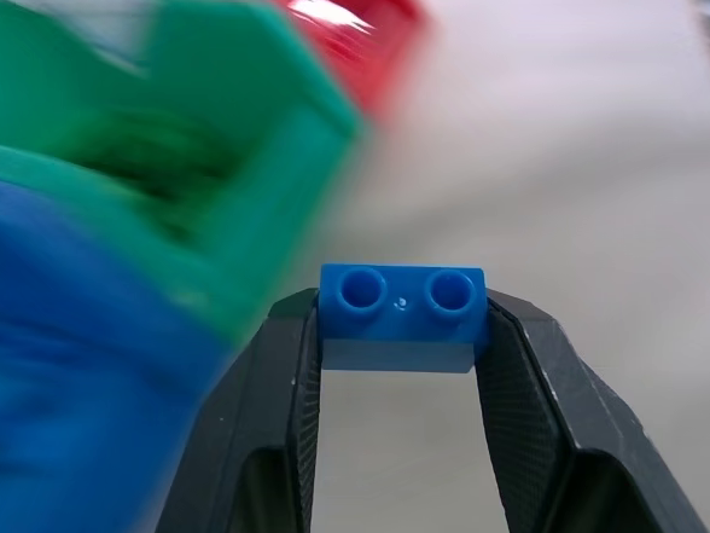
Input: What's the camera's distance to the spot at column 203, row 290? Answer in metres. Round it. Leave out the unit.
Output: 0.14
Input: How far does the spot at column 453, row 348 sit from the spot at column 301, row 341? Answer in metres. Round it. Leave out the unit.
Output: 0.03
Input: Determine the distance from the small blue block at column 400, row 295 to the spot at column 308, row 116. Answer in metres. Round it. Leave out the unit.
Output: 0.12
Input: Could you figure out which of the small blue block at column 400, row 295 and the spot at column 308, row 116 is farther away?
Output: spot at column 308, row 116
Input: Give me the range from the camera to the spot at column 359, row 313. Answer in metres. Round it. Leave out the unit.
Output: 0.09
Input: How far is the spot at column 204, row 131 from where the picture was taken? Answer in metres. Round it. Leave out the unit.
Output: 0.23
